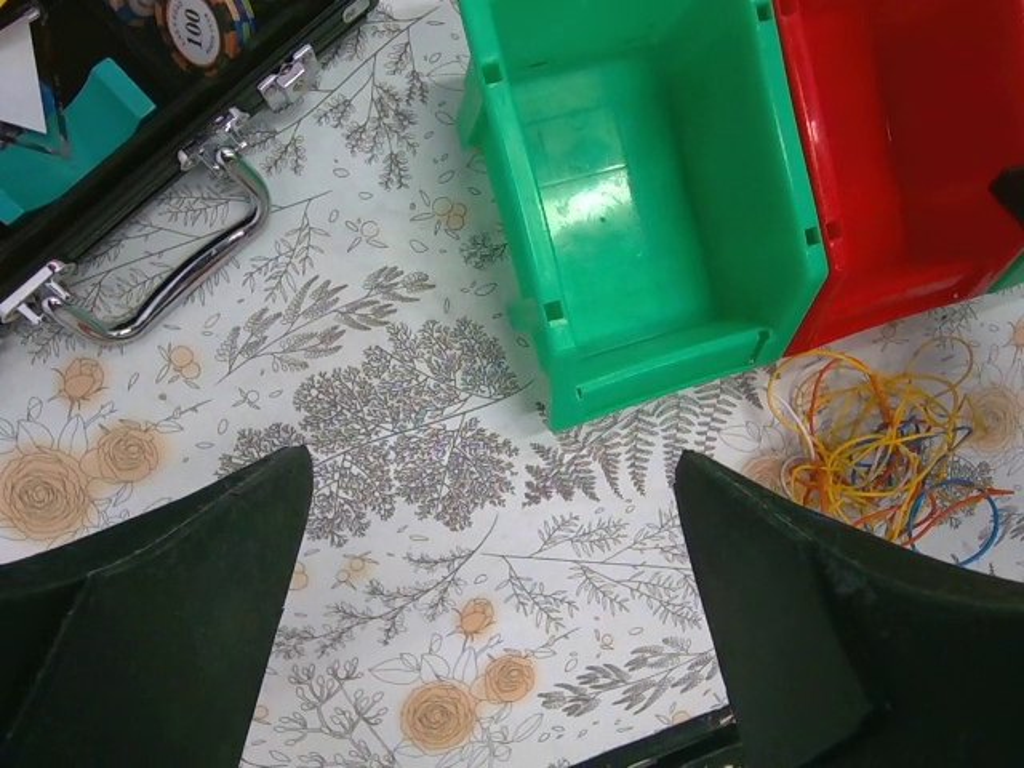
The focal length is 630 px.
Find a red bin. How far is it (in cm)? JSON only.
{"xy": [908, 87], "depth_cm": 31.2}
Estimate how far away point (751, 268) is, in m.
0.281
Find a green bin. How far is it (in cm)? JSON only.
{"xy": [631, 127], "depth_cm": 31.3}
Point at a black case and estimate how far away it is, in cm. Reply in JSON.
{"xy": [61, 231], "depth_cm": 24.6}
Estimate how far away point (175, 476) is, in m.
0.295
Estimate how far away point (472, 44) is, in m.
0.219
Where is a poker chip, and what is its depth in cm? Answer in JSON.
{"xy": [204, 32], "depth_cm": 25.3}
